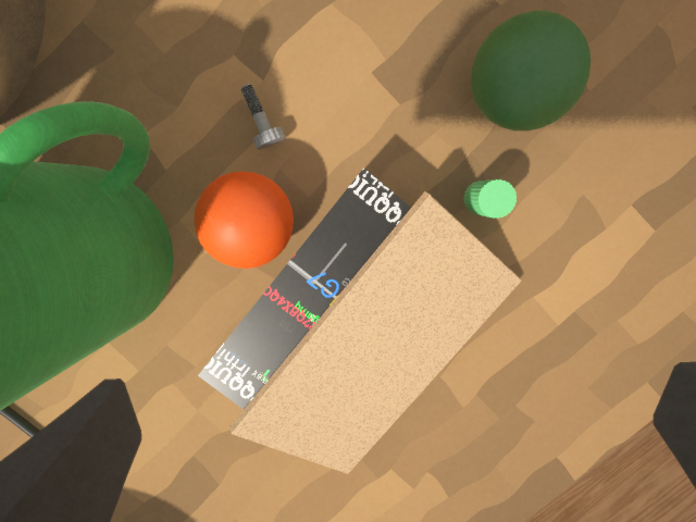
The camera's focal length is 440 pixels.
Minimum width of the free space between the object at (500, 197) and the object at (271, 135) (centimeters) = 9
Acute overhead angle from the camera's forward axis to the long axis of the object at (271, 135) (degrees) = 28
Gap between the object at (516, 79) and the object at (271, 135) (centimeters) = 8
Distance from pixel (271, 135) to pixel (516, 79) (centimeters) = 10
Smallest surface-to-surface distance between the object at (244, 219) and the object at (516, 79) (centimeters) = 9
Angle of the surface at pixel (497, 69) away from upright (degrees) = 40
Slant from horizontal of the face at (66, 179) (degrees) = 90
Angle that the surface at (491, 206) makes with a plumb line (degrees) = 90
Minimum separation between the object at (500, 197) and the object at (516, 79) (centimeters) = 2
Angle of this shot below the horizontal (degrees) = 81
